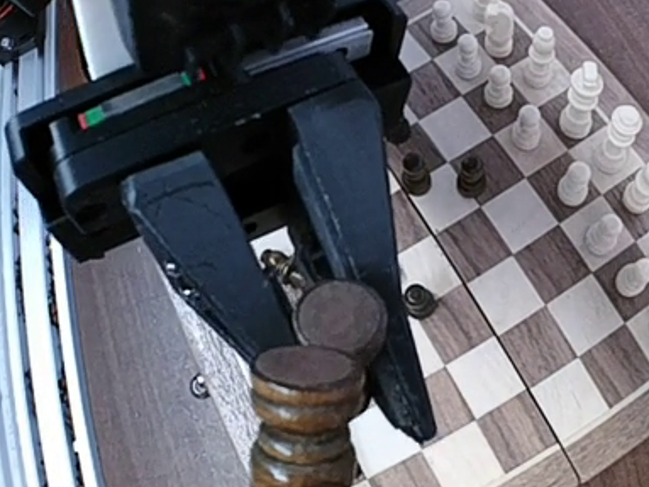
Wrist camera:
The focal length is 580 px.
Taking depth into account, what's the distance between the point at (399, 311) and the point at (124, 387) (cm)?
26.7
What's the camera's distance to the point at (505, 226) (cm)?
28.6
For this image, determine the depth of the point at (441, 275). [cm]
28.6
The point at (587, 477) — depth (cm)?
24.1
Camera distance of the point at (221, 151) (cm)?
12.3
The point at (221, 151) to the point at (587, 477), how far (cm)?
23.1
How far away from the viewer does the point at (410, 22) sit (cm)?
33.6
